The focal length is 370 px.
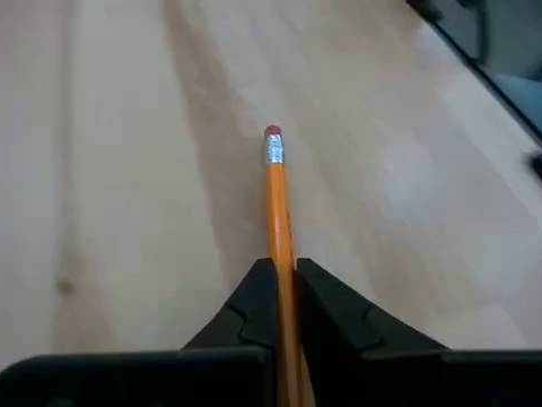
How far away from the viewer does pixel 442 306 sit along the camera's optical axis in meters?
0.12

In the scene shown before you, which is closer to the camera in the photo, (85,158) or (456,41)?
(85,158)

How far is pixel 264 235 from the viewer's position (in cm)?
12.1

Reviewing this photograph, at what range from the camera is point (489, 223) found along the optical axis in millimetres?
155

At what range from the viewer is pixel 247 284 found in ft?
0.28

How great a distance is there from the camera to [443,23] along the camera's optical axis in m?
0.27

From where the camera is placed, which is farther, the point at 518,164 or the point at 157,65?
the point at 518,164

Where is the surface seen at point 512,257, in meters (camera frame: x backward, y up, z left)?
(-0.147, -0.021, -0.094)

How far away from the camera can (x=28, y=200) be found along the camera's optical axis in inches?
4.17

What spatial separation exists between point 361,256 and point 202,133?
0.07m

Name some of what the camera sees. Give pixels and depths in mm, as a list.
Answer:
- orange pencil (280, 215): 115 mm

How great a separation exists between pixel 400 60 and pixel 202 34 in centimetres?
11.6

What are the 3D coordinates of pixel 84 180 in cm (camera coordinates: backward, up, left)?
(-11.5, 0.7, 6.1)

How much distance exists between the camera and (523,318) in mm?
131

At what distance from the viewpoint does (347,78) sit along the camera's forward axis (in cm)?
19.1

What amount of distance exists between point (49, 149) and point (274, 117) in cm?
8.8

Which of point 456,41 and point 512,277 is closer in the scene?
point 512,277

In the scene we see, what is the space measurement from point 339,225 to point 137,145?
0.08 meters
